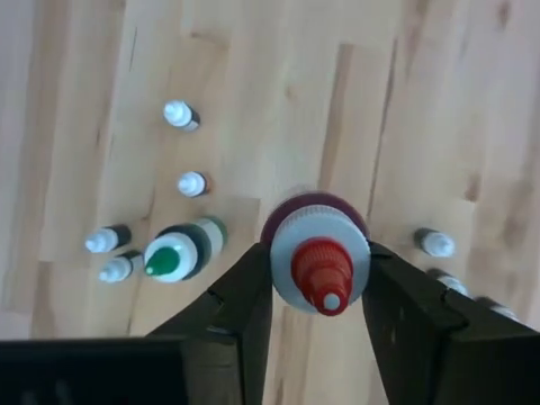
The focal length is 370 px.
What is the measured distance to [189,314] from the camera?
6.5cm

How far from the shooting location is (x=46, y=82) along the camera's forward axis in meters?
0.309

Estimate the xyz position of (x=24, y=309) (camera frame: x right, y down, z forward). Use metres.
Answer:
(-0.204, 0.089, 0.312)

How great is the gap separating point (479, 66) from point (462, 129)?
0.053 meters

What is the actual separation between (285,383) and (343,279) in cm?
25.8

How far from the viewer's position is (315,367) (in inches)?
11.85

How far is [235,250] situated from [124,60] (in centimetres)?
18.1

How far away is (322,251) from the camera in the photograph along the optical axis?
0.086 meters

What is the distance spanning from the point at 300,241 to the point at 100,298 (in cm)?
27.5

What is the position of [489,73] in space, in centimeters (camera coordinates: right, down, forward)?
(17.9, -10.5, 28.6)

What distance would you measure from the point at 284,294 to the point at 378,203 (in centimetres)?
21.9

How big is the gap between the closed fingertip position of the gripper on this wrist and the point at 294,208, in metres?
0.018

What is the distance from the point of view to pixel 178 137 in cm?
30.4

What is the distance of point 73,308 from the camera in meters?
0.313

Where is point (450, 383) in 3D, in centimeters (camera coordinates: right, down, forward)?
(3.1, 3.1, 6.1)

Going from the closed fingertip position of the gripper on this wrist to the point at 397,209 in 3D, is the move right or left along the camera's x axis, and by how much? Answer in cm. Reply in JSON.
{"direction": "right", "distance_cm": 8.9}

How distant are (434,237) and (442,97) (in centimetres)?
11.7

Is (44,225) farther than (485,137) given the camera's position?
Yes

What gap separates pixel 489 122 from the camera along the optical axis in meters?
0.287

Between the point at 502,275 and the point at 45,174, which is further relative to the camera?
the point at 45,174

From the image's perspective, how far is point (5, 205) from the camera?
1.020 ft

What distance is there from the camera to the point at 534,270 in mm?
288

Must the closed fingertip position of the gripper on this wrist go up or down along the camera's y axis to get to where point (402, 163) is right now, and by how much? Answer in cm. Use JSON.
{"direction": "up", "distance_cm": 5.0}

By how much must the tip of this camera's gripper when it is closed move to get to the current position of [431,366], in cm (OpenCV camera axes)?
(1.5, 1.3, -4.1)
